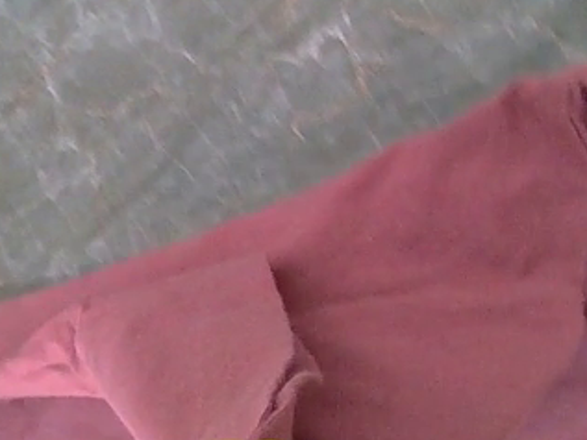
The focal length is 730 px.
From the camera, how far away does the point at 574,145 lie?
0.718 ft

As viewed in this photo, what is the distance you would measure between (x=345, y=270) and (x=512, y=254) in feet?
0.188

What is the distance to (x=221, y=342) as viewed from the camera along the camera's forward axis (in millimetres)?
247

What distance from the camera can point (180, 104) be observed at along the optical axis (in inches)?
12.08

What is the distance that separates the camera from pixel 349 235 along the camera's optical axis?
0.258 m

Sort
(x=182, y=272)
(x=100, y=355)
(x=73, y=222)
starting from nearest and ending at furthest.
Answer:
(x=100, y=355)
(x=182, y=272)
(x=73, y=222)

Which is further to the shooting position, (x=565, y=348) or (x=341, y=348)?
(x=341, y=348)

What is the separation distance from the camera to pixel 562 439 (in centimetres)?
22.3

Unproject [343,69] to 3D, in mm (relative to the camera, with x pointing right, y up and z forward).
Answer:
(18, 56, 270)

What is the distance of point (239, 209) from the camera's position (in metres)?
0.290

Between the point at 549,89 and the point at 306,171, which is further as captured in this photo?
the point at 306,171

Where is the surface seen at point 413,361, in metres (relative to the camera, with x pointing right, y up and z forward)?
(0.039, -0.046, 0.241)

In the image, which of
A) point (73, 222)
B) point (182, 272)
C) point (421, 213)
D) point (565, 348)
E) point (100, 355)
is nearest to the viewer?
point (565, 348)

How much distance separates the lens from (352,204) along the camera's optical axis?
0.257 m

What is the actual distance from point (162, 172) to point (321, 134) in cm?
7.8

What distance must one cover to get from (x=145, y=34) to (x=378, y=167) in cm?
13.2

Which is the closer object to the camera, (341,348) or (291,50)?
(341,348)

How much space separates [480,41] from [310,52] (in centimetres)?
6.5

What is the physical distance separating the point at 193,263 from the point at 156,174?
0.046 meters

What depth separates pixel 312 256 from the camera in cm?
26.4

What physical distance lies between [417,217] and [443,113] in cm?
3.7

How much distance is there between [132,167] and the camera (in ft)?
1.047

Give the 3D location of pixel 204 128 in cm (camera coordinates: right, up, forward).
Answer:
(-3.7, 3.8, 30.0)
